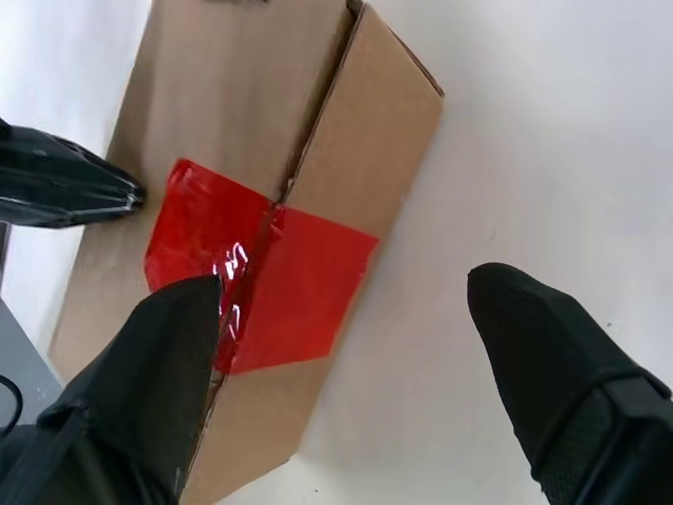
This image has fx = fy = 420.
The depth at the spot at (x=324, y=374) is 6.5 inches.
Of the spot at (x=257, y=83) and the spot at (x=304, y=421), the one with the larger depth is the spot at (x=304, y=421).
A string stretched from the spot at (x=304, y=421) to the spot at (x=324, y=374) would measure 0.9 inches.
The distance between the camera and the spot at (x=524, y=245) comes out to 5.2 inches.
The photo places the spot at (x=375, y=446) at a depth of 6.2 inches.
